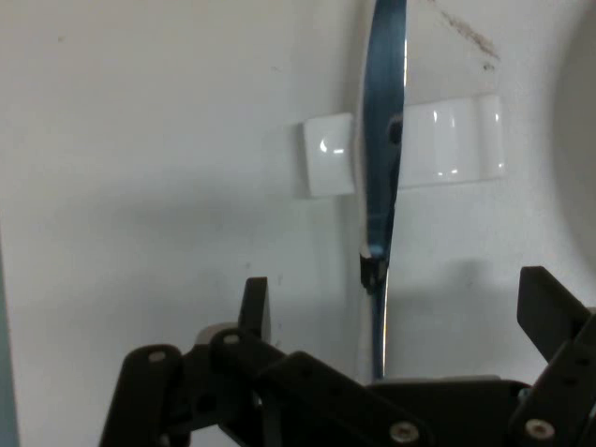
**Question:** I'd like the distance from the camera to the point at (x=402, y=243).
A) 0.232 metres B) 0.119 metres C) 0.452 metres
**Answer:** A

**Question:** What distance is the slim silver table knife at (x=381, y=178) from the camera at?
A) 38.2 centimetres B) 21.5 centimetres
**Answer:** B

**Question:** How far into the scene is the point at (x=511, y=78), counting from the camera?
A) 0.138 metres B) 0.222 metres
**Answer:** B

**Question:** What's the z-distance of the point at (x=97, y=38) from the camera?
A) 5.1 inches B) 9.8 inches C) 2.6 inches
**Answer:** B

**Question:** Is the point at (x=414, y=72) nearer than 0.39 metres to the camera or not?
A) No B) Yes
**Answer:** B

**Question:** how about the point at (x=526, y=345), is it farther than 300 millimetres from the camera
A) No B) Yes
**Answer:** A

